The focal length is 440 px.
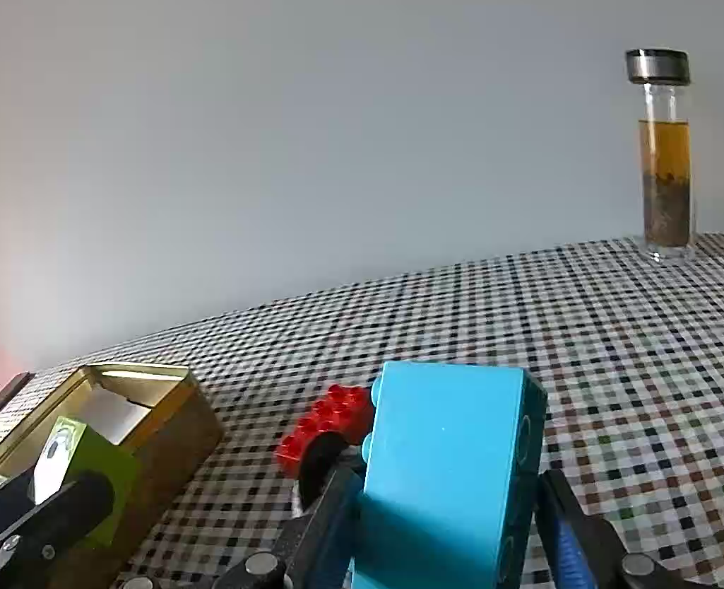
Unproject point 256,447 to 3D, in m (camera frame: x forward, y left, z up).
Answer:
(0.259, 0.070, -0.094)

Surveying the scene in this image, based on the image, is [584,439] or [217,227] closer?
[584,439]

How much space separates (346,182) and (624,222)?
1.009 feet

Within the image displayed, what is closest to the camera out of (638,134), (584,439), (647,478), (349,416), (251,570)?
(251,570)

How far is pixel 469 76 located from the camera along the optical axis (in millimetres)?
391

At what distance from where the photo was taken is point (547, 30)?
35.7 cm

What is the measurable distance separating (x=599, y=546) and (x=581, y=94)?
441mm

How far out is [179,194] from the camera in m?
0.48

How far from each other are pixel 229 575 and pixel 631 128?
1.624 feet

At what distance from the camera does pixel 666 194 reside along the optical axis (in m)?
0.34

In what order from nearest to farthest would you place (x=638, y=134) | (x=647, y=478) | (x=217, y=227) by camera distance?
(x=647, y=478)
(x=638, y=134)
(x=217, y=227)

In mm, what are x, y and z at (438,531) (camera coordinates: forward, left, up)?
(87, -16, -53)

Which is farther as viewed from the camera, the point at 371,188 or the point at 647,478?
the point at 371,188

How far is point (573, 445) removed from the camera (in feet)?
0.61

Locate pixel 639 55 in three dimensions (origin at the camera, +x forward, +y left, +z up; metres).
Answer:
(0.297, -0.235, 0.237)

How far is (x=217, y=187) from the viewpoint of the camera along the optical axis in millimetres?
475

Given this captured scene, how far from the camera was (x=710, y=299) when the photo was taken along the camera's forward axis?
0.891 ft

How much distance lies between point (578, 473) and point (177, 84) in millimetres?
531

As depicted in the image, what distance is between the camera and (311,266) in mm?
496

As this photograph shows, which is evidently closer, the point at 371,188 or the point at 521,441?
the point at 521,441

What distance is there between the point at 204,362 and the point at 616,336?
36.3 centimetres

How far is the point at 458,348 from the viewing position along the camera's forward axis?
0.998 ft

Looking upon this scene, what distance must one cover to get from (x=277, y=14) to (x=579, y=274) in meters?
0.41
